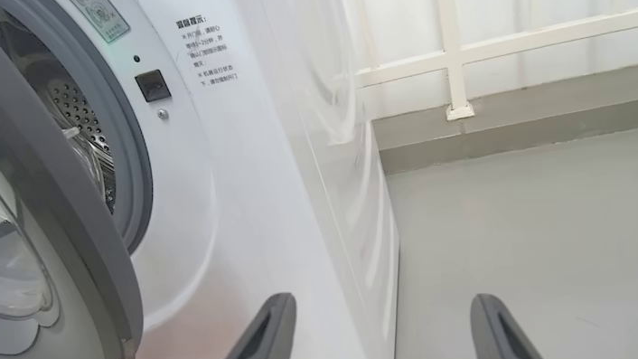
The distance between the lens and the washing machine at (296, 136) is 41cm.
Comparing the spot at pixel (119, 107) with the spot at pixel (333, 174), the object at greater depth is the spot at pixel (333, 174).
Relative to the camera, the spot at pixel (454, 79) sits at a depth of 128cm.
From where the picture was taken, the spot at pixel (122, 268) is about 31cm away.
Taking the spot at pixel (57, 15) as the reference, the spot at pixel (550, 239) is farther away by 41cm.
